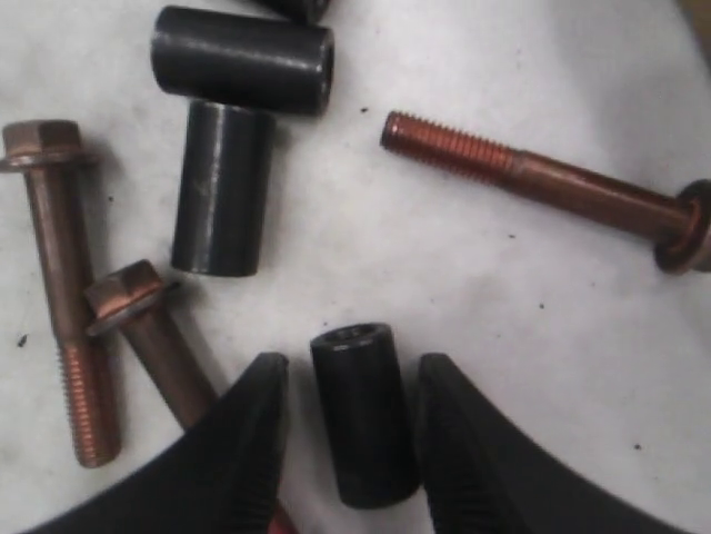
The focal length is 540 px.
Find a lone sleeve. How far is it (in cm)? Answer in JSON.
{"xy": [364, 414], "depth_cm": 11.0}
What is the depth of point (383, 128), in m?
0.115
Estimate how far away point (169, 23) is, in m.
0.105
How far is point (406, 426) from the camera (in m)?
0.113
